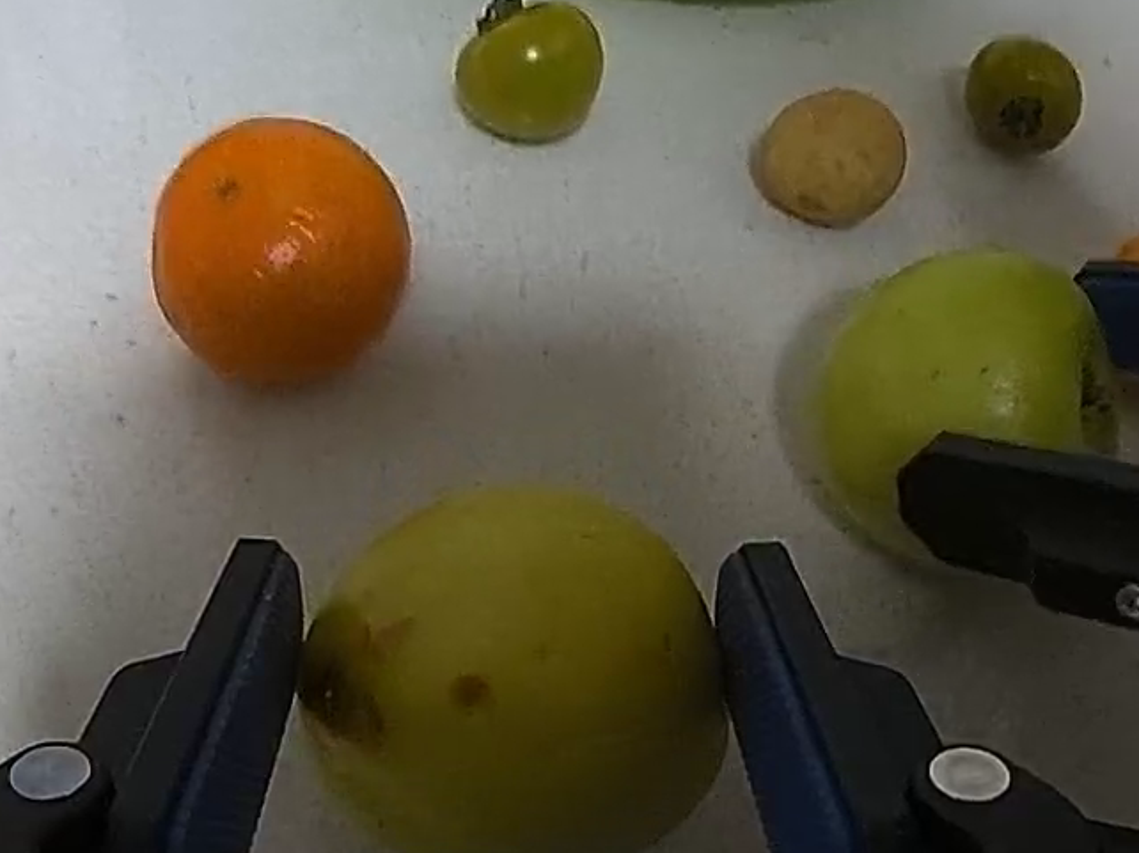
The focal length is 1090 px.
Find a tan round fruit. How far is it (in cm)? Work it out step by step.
Position in the image: (832, 156)
Edges: (781, 108), (882, 208)
Size in pixels = √((882 − 781)² + (208 − 108)²) = 142 px
Physical size ≈ 2.8 cm
Depth = focal length × physical size ÷ size in pixels = 1090 × 2.8 ÷ 142 = 21.5 cm
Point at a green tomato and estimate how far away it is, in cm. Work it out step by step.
Position in the image: (531, 68)
Edges: (465, 41), (595, 97)
Size in pixels = √((595 − 465)² + (97 − 41)²) = 142 px
Physical size ≈ 2.7 cm
Depth = focal length × physical size ÷ size in pixels = 1090 × 2.7 ÷ 142 = 20.7 cm
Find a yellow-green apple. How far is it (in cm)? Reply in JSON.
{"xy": [517, 683], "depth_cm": 10.0}
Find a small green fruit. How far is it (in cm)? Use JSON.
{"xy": [1022, 94], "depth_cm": 22.0}
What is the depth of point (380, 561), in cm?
11.3
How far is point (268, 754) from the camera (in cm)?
9.8
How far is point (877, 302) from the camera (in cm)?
15.1
